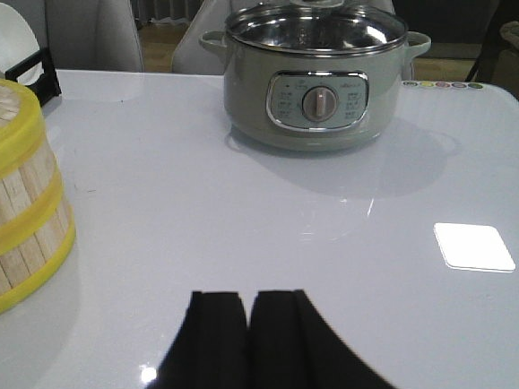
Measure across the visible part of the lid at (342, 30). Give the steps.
True size ~ 23.0 cm
Opposite edges: (226, 27), (406, 32)
Size in pixels = sqrt((406 - 226)**2 + (32 - 27)**2) = 180 px
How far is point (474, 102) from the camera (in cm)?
72.6
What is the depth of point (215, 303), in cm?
10.9
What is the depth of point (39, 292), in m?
0.395
